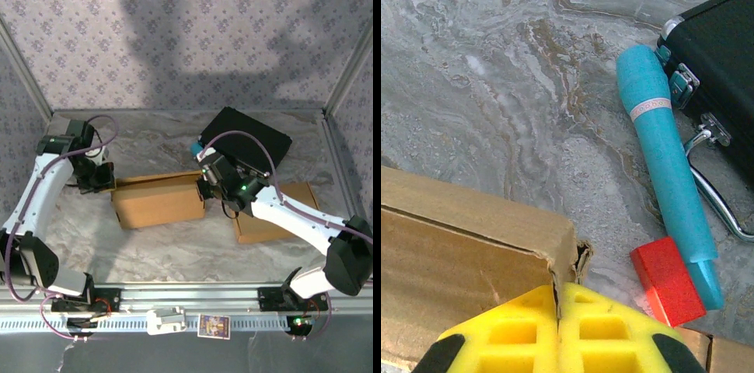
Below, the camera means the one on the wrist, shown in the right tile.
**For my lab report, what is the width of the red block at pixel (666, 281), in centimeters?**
3.6

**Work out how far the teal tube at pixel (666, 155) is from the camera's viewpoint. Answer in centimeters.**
25.2

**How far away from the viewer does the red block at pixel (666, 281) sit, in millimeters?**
221

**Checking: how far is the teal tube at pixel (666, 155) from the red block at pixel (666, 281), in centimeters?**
10.1

